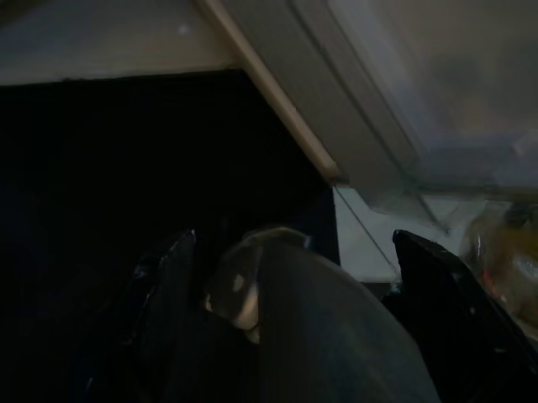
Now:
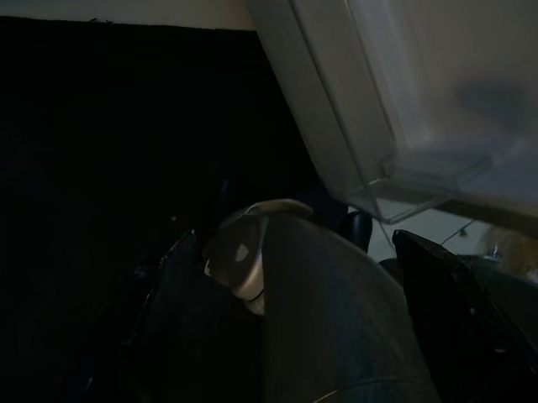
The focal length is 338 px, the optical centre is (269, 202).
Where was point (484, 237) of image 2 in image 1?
[468, 231]
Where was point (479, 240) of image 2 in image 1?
[463, 236]
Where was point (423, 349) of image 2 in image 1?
on the gripper
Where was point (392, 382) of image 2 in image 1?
on the gripper
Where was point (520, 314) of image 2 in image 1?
on the gripper
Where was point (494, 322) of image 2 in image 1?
on the gripper
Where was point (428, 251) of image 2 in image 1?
on the gripper
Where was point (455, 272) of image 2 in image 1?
on the gripper
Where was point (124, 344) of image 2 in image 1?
on the gripper
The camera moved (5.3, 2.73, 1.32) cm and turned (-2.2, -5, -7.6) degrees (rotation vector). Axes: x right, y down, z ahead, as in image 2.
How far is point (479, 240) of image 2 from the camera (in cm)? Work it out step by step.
Same point in image 1: (463, 236)
Lens distortion: small
Without the rotation = (463, 236) rotated by (2.2, 5, 7.6) degrees = (497, 253)
Disparity in x = 497 - 479 = 18 px
Pixels from centre = 497 - 269 = 228 px
Depth = (focal length · move right - pixels from centre · move ahead) / disparity = (338 · 5.3 - 228 · 1.32) / 18 = (1791.4 - 300.96) / 18 = 1490.44 / 18 = 82.8 cm
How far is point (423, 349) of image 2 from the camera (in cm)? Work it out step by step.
Same point in image 1: it moves with the camera, so can't triangulate
Depth by eye ≈ 9.0 cm
